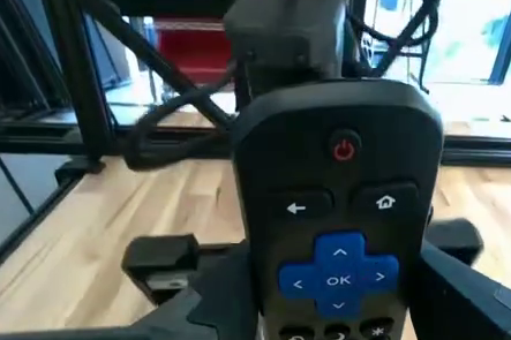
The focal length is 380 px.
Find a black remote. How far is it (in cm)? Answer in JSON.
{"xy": [339, 140], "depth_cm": 7.0}
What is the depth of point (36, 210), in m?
0.44
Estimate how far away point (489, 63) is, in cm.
348.6
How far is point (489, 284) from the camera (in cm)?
7.6
